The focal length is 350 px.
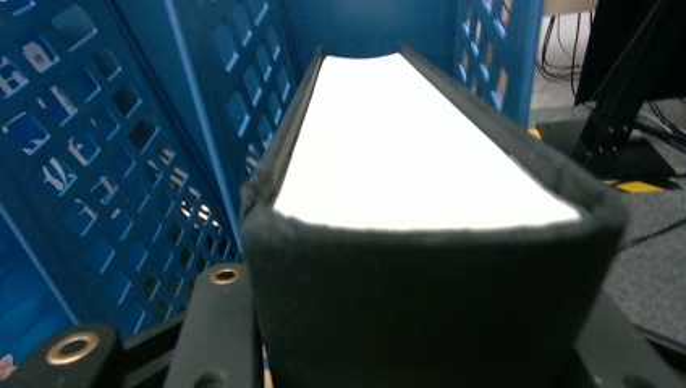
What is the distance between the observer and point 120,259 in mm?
167

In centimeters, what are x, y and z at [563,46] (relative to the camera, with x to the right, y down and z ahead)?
(92.2, -61.4, 144.6)

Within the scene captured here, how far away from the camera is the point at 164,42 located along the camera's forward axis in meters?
0.181

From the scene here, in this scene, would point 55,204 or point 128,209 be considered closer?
point 55,204

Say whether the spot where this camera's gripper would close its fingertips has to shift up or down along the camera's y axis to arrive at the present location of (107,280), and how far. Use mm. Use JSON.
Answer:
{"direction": "down", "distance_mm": 33}

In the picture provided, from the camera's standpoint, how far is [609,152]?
1.137 meters

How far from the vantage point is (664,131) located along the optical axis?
1.168m

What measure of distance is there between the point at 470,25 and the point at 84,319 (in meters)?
0.196

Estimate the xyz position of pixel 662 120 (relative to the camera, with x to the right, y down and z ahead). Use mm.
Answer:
(1136, -260, 1236)

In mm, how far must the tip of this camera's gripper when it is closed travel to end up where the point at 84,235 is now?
124

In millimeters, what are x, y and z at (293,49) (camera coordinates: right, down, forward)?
(-24, -72, 174)

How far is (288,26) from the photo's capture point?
6.54 inches

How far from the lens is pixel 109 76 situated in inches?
6.60

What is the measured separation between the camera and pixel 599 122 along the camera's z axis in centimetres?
108.4

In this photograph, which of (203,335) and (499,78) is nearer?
(203,335)

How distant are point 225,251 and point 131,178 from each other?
0.352ft

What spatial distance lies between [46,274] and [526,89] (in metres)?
0.171

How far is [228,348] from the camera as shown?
6.0 centimetres

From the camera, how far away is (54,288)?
13.4 cm

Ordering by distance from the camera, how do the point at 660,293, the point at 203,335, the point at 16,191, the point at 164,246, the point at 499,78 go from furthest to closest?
the point at 660,293
the point at 164,246
the point at 16,191
the point at 499,78
the point at 203,335

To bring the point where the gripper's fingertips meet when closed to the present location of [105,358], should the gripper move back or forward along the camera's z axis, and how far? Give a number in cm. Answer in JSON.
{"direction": "back", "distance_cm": 5.2}

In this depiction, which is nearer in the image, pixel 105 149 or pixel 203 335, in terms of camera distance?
pixel 203 335

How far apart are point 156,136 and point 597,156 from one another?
1334 millimetres

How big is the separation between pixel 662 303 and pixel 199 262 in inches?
42.36

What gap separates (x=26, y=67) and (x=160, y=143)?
0.079 meters

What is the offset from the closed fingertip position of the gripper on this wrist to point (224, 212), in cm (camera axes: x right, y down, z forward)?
(-9.8, 0.8, 15.4)

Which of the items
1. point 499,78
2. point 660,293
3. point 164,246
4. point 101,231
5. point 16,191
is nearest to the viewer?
point 499,78
